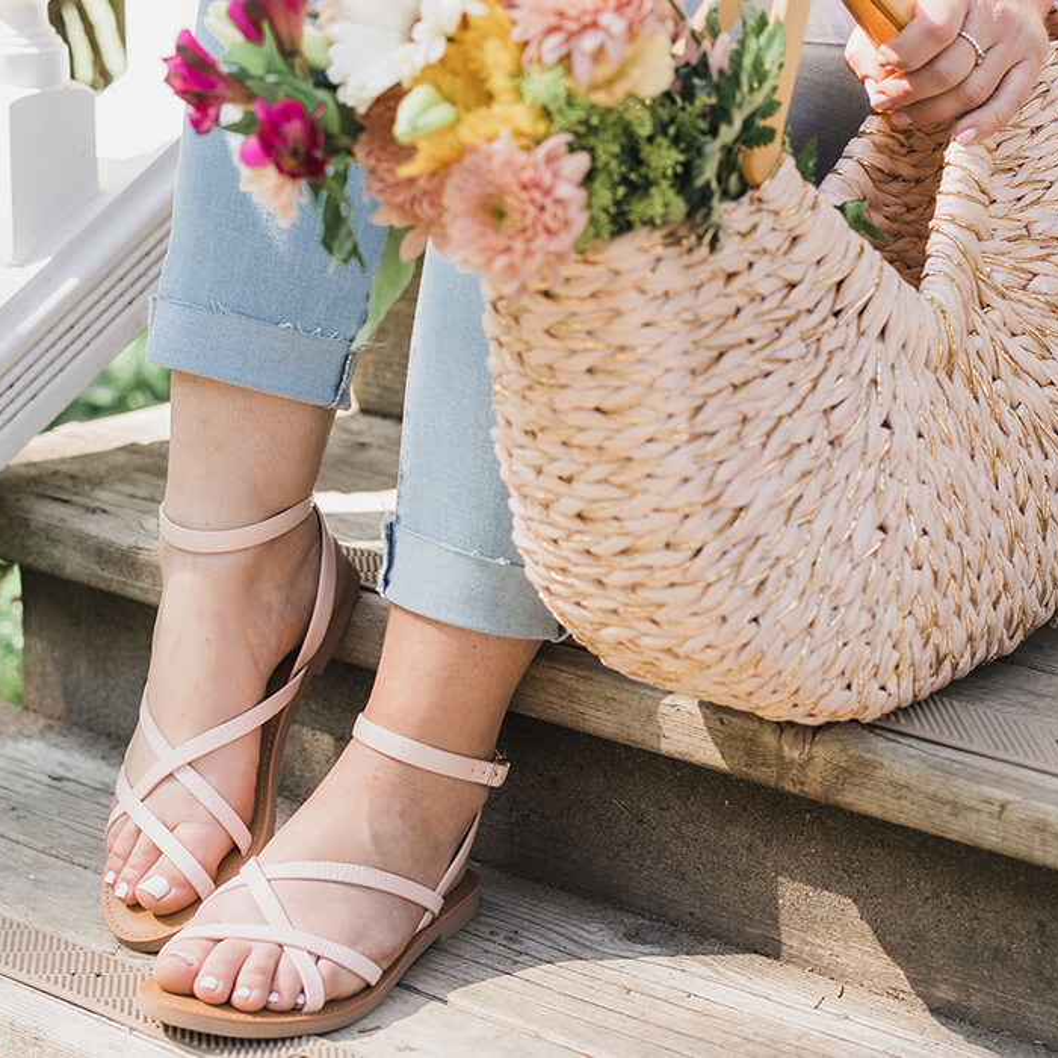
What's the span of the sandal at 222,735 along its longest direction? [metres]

~0.2 m

